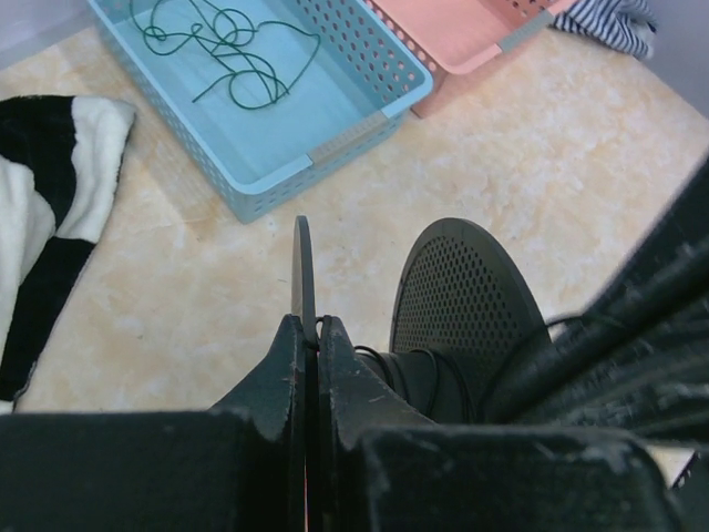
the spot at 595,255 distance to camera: 50.5cm
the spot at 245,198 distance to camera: 37.7cm
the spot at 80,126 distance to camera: 42.4cm
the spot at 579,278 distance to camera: 49.2cm
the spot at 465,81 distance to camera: 48.7cm
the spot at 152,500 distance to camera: 3.0cm
